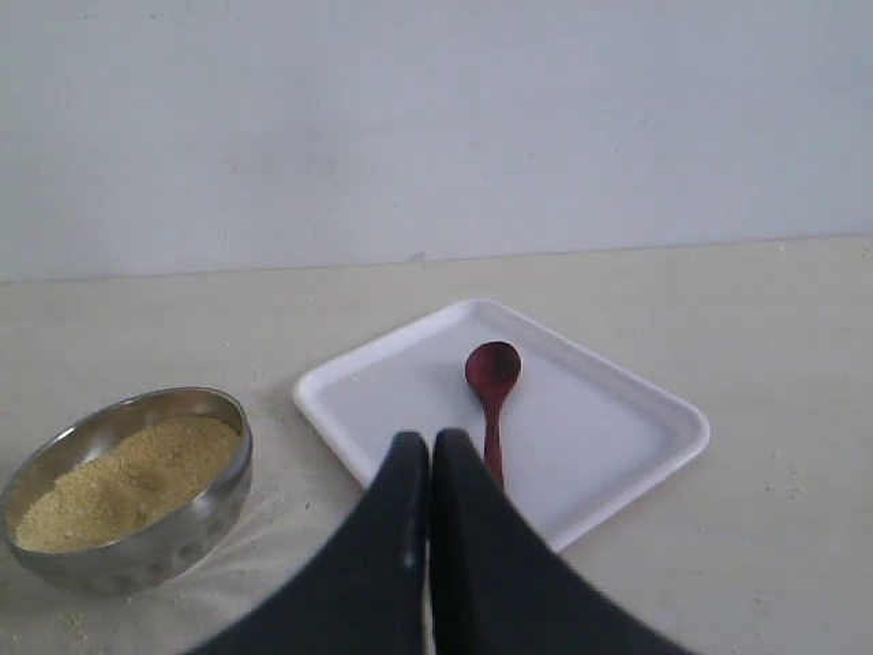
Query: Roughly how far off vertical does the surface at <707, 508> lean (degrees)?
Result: Around 90 deg
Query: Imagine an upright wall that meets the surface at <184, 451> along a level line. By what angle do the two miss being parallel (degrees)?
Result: Around 77 deg
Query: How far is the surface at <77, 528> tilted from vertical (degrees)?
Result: Around 67 deg
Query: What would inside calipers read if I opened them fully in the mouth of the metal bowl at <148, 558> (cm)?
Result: Around 13.1 centimeters
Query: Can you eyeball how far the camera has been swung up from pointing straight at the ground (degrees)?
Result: Around 60 deg
